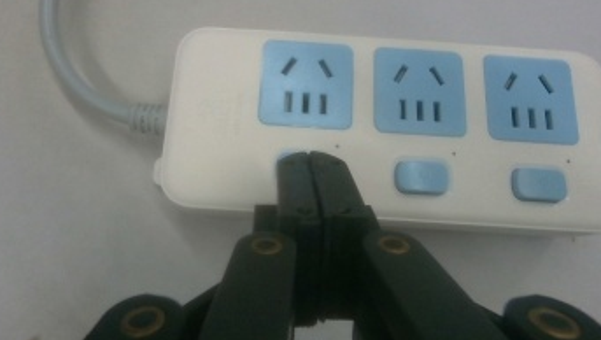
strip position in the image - (395, 123)
